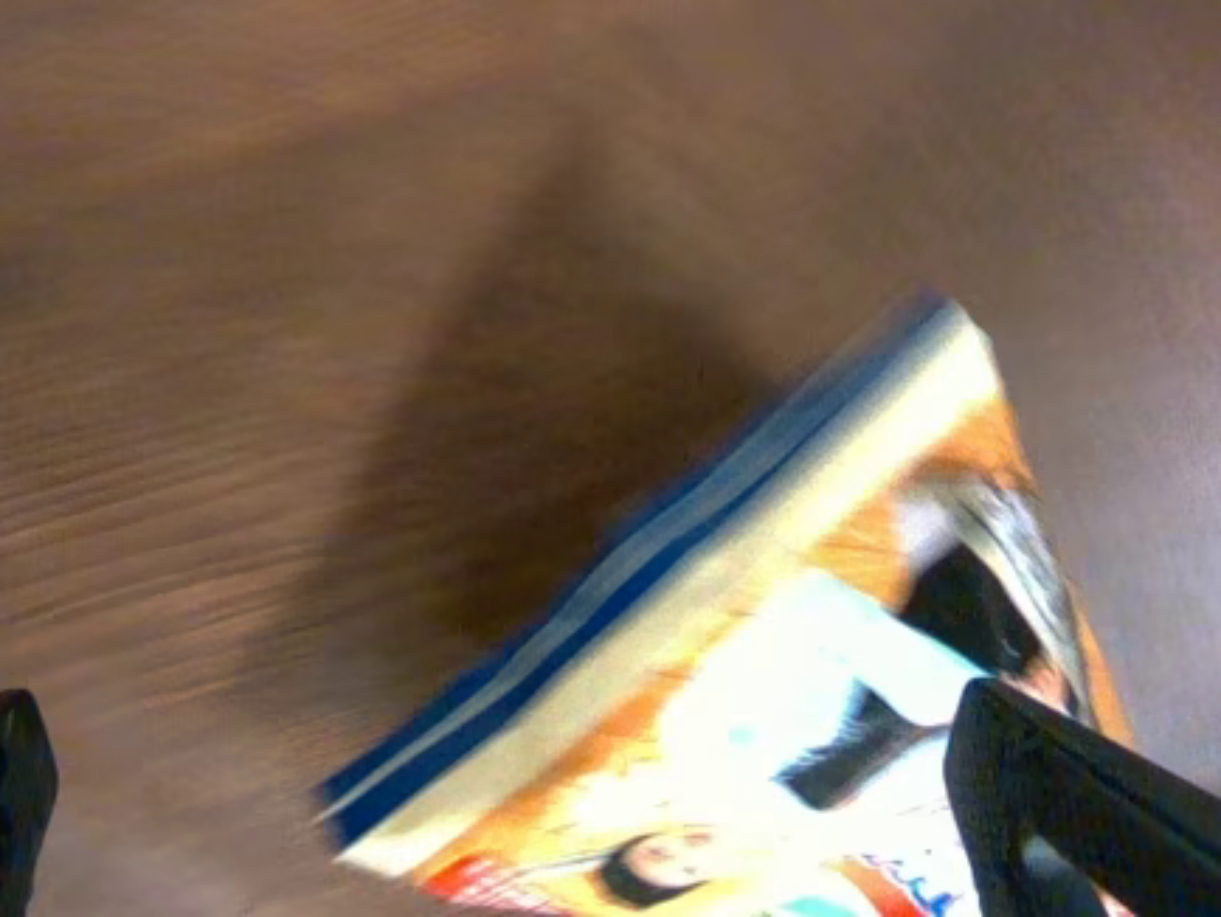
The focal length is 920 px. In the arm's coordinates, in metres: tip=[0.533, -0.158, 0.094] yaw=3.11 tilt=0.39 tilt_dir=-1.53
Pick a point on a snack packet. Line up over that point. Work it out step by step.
Snack packet: at (676, 763)
Going straight down, the gripper lands at: (516, 538)
Offset right in the image ≈ 0.025 m
Offset up in the image ≈ -0.021 m
Image right, in the arm's axes = (cos(yaw), sin(yaw)) = (cos(3.11), sin(3.11)) = (-1.000, 0.032)
Image up, in the arm's axes = (-sin(yaw), cos(yaw)) = (-0.032, -1.000)
Move = offset right * image right + offset up * image up = 0.025 * (-1.000, 0.032) + (-0.021) * (-0.032, -1.000) = (-0.024, 0.022) m
New position = tip + move = (0.533, -0.158) + (-0.024, 0.022) = (0.509, -0.136) m
Distance to move = sqrt((-0.024)^2 + 0.022^2) = 0.033 m
Already lined up (within 0.02 m)? 0.033 >= 0.02, so no
